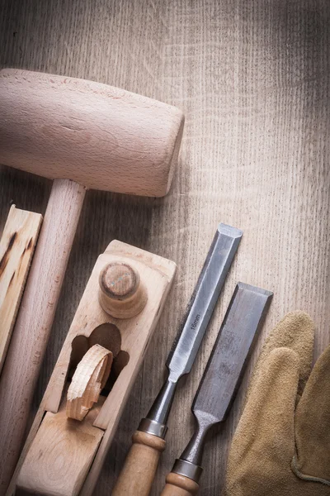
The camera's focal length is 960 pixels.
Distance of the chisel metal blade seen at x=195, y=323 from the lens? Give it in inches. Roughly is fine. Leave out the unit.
27
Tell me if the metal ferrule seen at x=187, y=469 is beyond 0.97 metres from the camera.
no
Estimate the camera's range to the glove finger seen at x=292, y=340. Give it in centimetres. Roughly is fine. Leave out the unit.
68
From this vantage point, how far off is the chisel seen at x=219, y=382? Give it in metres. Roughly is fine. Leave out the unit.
0.68
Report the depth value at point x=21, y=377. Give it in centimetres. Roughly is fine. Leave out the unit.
66
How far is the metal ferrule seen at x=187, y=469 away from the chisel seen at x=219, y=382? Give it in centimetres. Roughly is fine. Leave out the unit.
6
